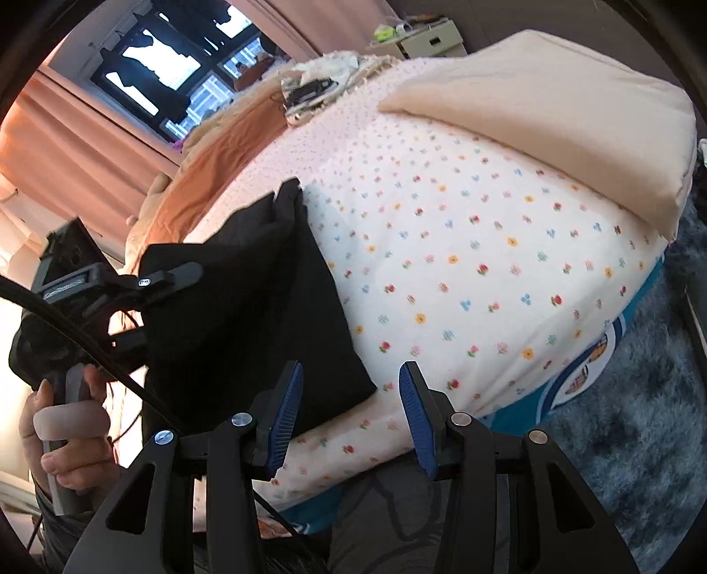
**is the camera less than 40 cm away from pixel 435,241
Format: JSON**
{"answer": true}

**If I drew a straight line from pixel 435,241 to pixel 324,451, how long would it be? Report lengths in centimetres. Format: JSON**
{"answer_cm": 17.6}

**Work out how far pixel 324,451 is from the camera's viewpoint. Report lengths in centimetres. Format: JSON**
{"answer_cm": 17.7}

